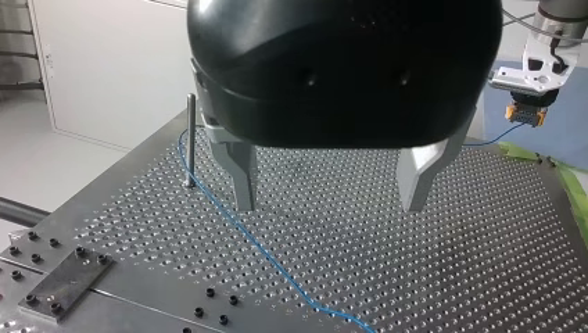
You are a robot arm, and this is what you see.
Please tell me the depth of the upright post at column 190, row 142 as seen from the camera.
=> That's 63.9 cm.
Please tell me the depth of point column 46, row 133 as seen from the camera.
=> That's 195.6 cm.
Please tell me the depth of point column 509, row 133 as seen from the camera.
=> That's 110.2 cm.
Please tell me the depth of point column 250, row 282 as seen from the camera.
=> That's 53.5 cm.
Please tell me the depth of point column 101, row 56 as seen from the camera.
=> That's 169.9 cm.
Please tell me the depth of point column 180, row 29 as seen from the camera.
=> That's 154.4 cm.
